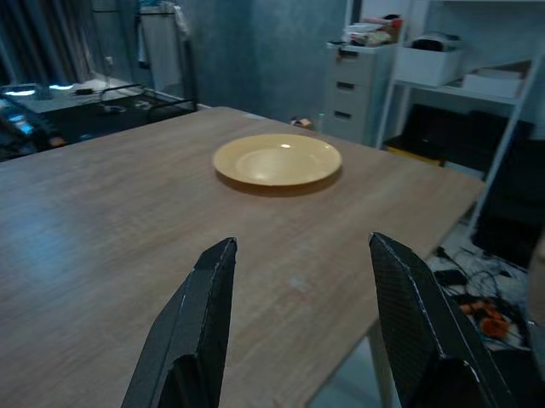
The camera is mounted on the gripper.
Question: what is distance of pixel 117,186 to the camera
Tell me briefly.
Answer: Along the camera's viewing axis, pixel 117,186 is 508 millimetres out.

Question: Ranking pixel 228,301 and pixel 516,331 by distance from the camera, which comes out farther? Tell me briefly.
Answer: From the camera's viewpoint, the farther of pixel 228,301 and pixel 516,331 is pixel 516,331.

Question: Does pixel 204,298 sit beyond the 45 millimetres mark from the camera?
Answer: Yes

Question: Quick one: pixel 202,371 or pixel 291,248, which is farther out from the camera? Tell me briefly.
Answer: From the camera's viewpoint, the farther of pixel 291,248 and pixel 202,371 is pixel 291,248.

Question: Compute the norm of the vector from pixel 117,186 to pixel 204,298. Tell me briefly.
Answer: The segment joining pixel 117,186 and pixel 204,298 has a length of 483 millimetres.

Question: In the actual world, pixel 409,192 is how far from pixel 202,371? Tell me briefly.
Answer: Pixel 409,192 and pixel 202,371 sit about 466 millimetres from each other.

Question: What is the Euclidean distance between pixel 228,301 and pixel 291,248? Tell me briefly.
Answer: Pixel 228,301 and pixel 291,248 sit about 290 millimetres from each other.

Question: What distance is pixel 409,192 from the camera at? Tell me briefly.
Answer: Pixel 409,192 has a depth from the camera of 486 millimetres.

